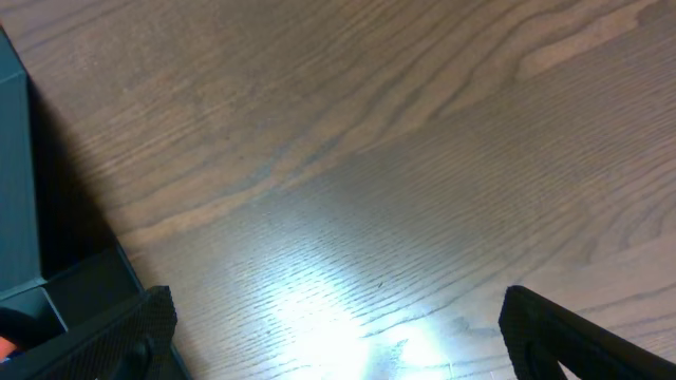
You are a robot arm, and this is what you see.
The spot at pixel 36,99 is how far from the spot at pixel 200,162?
[A] 277 mm
[B] 81 mm
[C] 512 mm
[D] 150 mm
-> D
What's the spatial distance between the spot at pixel 596,360 and the spot at pixel 547,40?
[A] 150 mm
[B] 557 mm
[C] 289 mm
[D] 78 mm
-> C
How much is the distance from the spot at pixel 470,131 to the spot at pixel 273,76?
[A] 356 mm
[B] 173 mm
-> B
Can you tell how far the spot at pixel 305,120 is from the camera?
[A] 466 mm
[B] 292 mm
[C] 742 mm
-> B
The spot at pixel 596,360 and the spot at pixel 273,76: which one is nearer to the camera?
[A] the spot at pixel 273,76
[B] the spot at pixel 596,360
-> B
Determine whether the spot at pixel 36,99 is located at a distance greater than 190 mm from the camera.
[A] No
[B] Yes
-> B
Is the spot at pixel 547,40 out past 200 mm from the camera?
[A] No
[B] Yes
-> B
